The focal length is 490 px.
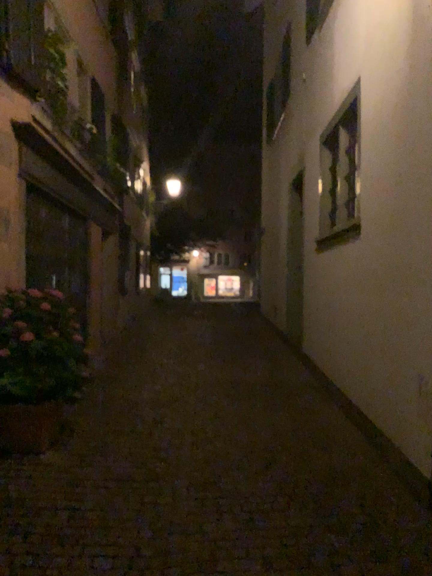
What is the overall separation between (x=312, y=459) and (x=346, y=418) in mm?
935

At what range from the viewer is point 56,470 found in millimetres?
3473

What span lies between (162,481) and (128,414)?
147cm

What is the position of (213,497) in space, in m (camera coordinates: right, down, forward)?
(-0.01, 1.40, 3.14)

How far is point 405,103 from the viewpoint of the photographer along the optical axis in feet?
10.9

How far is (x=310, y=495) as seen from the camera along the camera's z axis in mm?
3113

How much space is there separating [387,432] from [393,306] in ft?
3.14

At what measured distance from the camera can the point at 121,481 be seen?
3.35m

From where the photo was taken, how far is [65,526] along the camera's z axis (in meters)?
2.79

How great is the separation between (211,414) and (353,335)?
157 cm

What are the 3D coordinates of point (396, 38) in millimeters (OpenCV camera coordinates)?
(1277, -1718, 3426)

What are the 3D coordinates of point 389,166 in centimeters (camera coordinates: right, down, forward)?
(130, -86, 362)

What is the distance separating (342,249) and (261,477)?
252 centimetres

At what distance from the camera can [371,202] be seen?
4.01 metres

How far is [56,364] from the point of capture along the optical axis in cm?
393

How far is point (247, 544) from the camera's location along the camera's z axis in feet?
8.63

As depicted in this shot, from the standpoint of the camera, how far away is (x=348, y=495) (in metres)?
3.09
